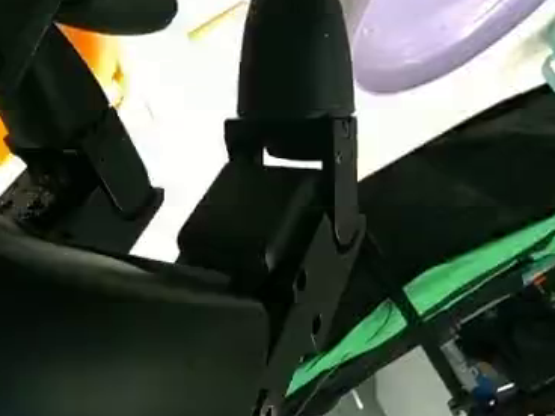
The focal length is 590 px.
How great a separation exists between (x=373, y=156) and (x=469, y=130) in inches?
19.87

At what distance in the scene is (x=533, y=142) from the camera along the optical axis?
100.5cm

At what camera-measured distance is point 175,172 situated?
0.40 meters

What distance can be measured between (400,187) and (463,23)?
578 mm

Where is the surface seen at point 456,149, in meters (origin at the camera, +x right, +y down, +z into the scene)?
(0.305, -0.100, 1.003)

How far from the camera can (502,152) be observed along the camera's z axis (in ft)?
3.28

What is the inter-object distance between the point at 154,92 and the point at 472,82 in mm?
348

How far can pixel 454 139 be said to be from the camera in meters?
1.01

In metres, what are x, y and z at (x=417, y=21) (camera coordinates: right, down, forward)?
(0.093, -0.125, 0.385)

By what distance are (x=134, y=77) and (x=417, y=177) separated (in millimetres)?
749

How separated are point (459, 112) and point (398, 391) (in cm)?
114.9

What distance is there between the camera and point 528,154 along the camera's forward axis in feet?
3.28

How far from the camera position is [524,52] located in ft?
1.81

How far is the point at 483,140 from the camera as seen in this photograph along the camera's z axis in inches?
39.69

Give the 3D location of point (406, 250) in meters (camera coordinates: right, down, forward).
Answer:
(0.203, 0.067, 0.939)

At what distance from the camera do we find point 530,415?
16.533 feet

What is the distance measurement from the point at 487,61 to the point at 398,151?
128mm

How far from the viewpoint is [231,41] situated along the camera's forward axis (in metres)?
0.32
